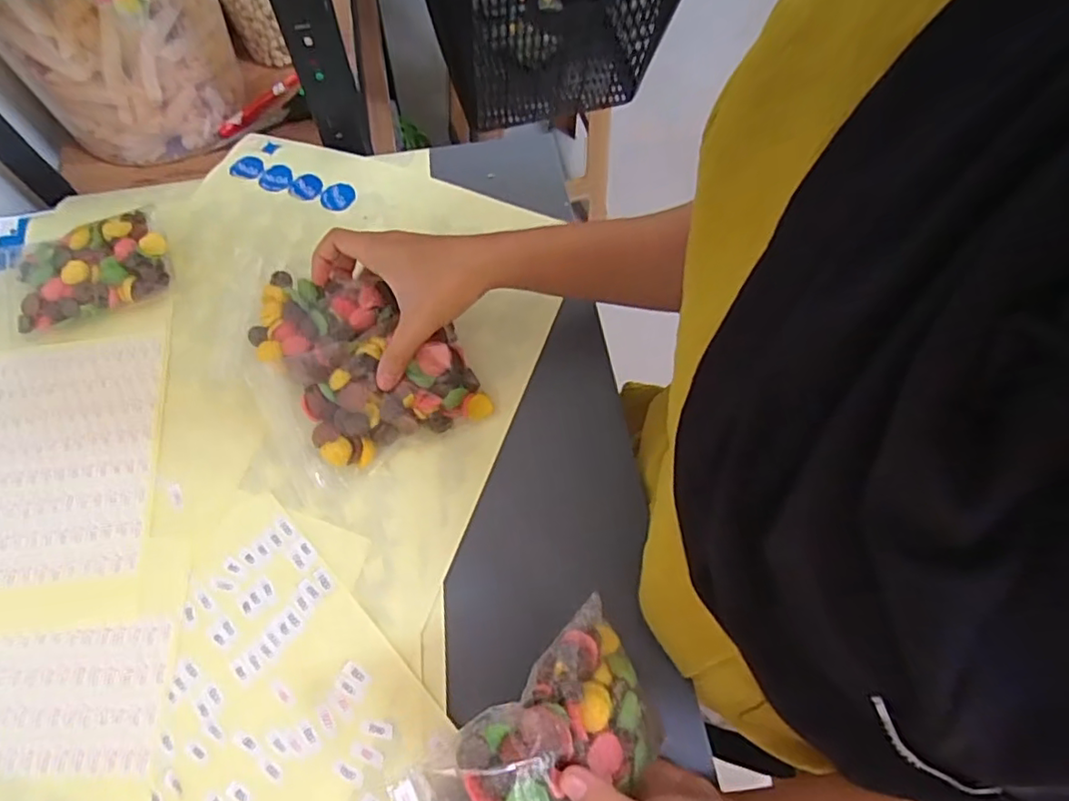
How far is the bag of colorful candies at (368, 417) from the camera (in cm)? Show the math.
Opposite edges: (274, 271), (374, 459)
True size ≈ 14.9 cm
Size in pixels = √((374 − 274)² + (459 − 271)²) = 213 px
Focal length ≈ 590 px
Distance = focal length × true size / size in pixels = 590 × 14.9 / 213 = 41.3 cm
